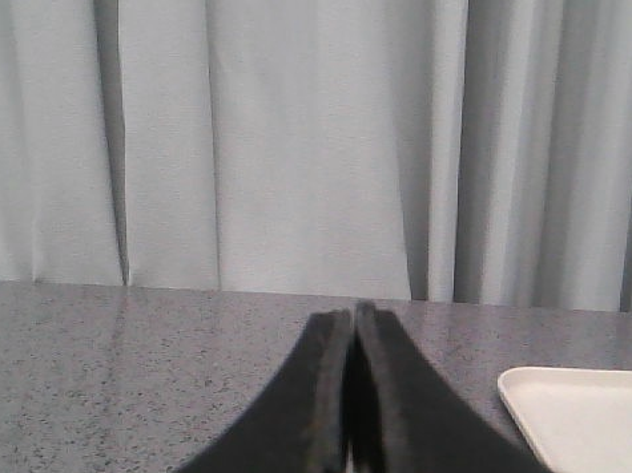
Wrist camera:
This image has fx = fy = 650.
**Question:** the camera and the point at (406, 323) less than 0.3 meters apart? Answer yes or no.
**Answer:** no

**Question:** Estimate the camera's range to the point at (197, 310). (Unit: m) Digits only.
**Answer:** 0.584

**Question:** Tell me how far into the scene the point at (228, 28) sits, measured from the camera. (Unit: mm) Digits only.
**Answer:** 621

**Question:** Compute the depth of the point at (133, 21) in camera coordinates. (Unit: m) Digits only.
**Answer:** 0.578

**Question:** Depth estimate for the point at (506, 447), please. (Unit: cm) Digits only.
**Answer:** 7.3

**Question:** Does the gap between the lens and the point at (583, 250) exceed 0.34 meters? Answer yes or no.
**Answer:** yes

